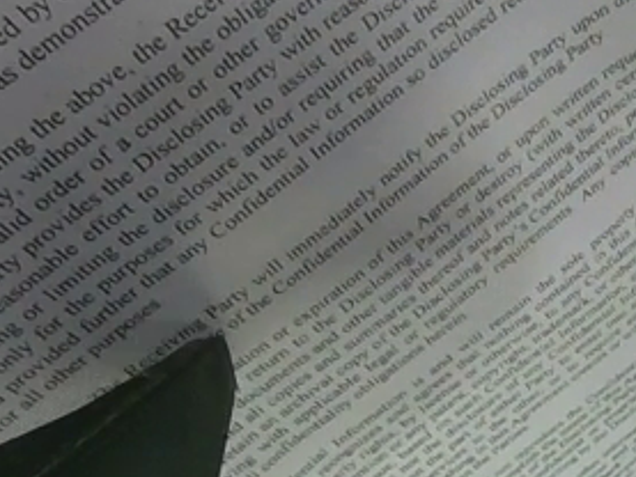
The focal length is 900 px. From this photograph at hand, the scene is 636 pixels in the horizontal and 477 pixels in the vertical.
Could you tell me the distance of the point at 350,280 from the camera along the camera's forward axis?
165 mm

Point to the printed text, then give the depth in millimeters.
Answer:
[428,99], 151 millimeters

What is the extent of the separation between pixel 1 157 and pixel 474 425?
0.121 meters

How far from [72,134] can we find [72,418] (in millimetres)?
40

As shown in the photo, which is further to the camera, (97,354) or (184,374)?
(97,354)

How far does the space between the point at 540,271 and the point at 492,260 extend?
0.044 ft

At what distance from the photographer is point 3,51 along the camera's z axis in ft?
0.403

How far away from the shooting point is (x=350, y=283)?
0.166 m

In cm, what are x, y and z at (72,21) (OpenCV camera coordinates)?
(-3.1, -2.8, 12.4)

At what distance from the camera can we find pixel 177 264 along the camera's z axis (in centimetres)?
15.0

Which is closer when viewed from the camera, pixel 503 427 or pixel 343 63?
pixel 343 63

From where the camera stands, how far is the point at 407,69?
0.147 m

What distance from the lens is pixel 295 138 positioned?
0.145m

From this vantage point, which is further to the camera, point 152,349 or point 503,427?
point 503,427

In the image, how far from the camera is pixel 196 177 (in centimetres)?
14.3

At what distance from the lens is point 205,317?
0.158 m

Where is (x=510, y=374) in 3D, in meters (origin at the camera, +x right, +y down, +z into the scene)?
(0.043, 0.031, 0.199)

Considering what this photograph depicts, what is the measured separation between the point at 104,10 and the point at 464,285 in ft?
0.286
